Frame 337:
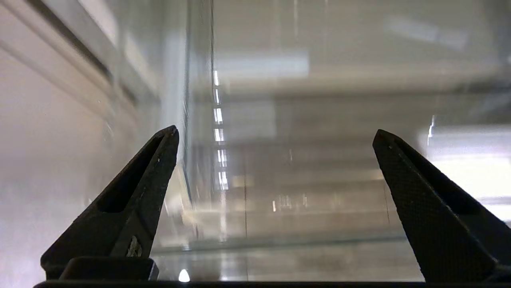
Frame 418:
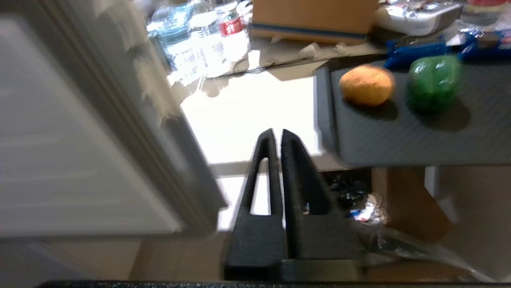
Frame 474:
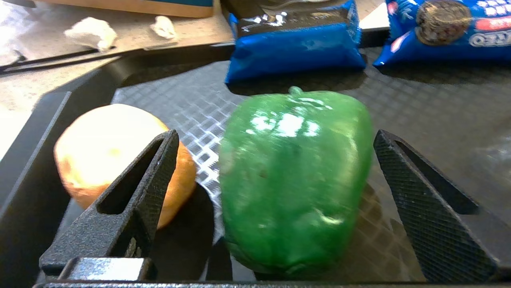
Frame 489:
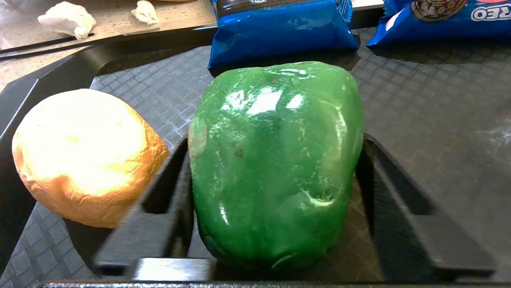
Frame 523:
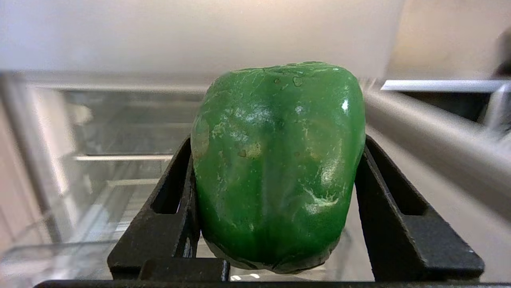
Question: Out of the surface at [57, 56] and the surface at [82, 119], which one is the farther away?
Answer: surface at [82, 119]

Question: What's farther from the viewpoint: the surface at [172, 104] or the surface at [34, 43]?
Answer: surface at [172, 104]

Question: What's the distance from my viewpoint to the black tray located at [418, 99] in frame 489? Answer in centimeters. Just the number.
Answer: 18.3

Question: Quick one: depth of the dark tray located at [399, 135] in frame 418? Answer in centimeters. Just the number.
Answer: 40.4

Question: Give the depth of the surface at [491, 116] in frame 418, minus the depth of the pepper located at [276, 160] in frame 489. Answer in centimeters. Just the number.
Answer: 31.7

